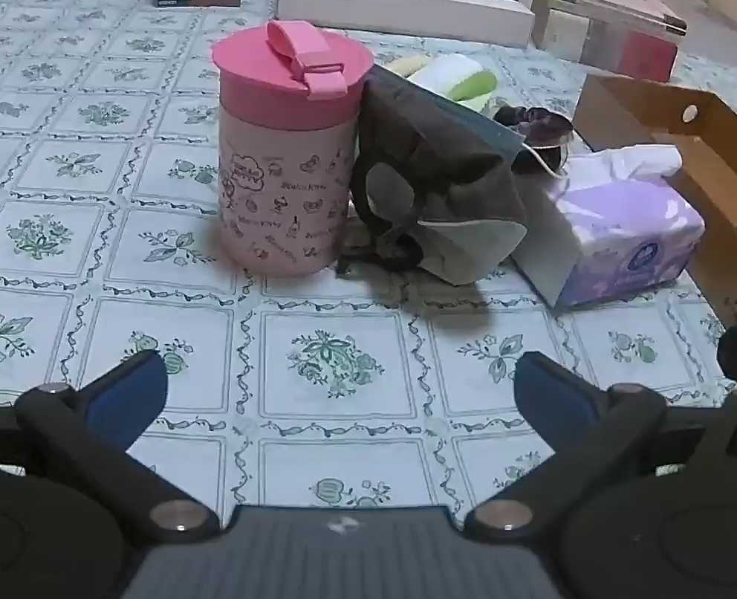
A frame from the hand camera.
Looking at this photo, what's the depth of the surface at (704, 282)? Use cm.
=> ~38.7 cm
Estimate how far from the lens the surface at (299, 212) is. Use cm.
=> ~31.6 cm
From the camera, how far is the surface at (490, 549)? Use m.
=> ~0.060 m
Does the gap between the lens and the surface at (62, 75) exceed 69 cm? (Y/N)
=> N
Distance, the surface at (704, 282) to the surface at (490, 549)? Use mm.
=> ~416 mm
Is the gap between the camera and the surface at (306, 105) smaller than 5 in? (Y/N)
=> N
